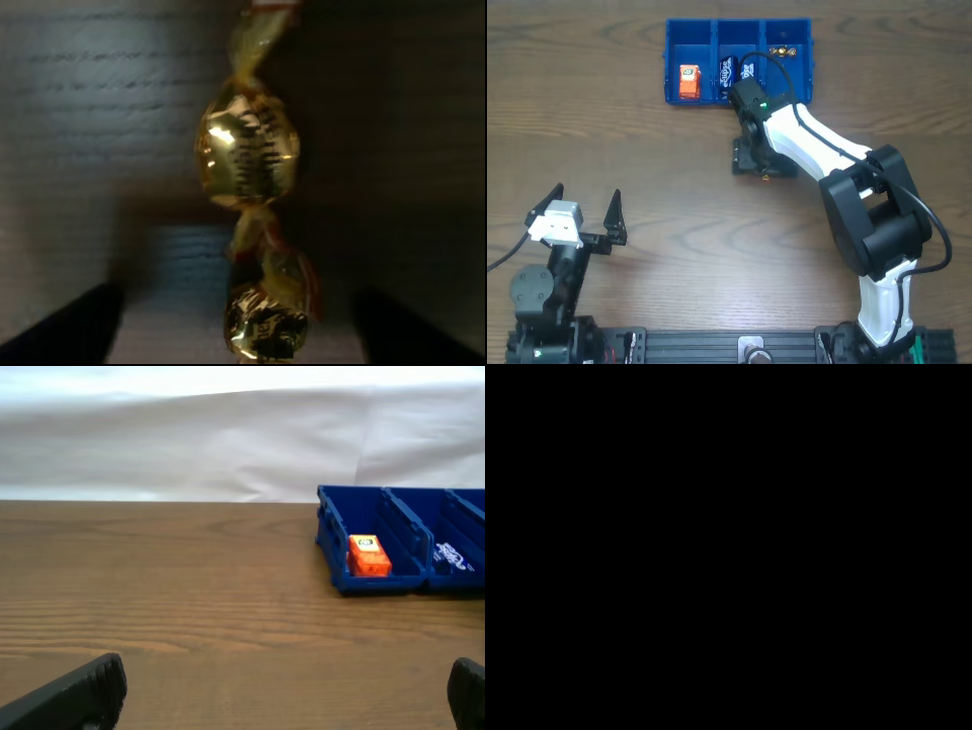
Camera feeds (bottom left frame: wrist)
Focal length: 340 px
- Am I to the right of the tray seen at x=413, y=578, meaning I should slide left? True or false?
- False
